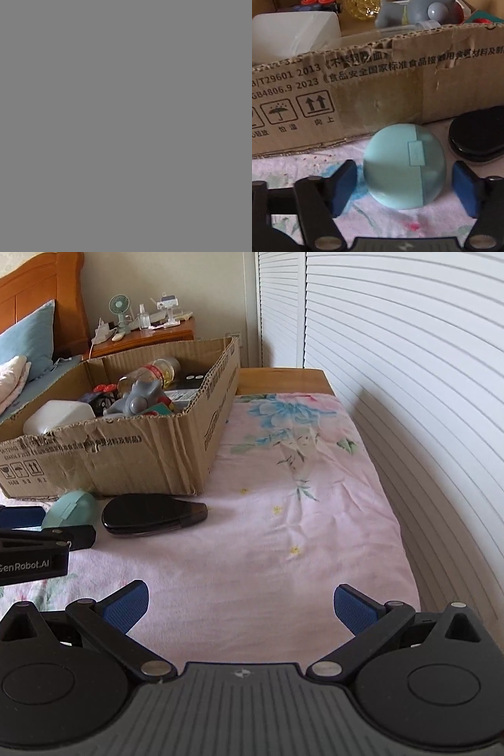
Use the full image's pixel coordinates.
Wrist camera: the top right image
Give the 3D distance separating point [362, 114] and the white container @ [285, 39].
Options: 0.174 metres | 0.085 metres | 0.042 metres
0.085 metres

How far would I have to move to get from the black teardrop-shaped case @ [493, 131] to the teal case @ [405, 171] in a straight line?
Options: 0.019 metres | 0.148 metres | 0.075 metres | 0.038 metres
0.075 metres

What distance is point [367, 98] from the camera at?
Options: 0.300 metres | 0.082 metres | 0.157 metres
0.157 metres

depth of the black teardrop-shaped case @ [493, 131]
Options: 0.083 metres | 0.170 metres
0.170 metres

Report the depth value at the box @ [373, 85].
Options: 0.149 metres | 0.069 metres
0.149 metres

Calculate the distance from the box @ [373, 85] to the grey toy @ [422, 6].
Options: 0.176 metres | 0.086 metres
0.086 metres

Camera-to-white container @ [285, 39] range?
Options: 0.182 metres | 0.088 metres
0.182 metres

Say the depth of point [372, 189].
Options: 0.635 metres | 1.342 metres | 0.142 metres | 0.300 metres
0.142 metres

